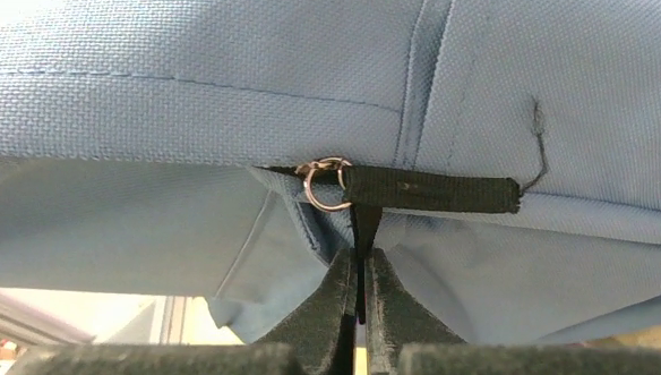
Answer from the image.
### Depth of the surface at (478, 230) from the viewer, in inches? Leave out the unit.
5.8

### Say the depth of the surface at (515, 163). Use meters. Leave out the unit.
0.134

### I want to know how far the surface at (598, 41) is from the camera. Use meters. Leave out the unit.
0.127

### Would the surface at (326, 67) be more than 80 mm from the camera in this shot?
Yes

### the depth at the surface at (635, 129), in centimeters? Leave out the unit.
13.5

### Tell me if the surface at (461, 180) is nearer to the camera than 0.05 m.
No

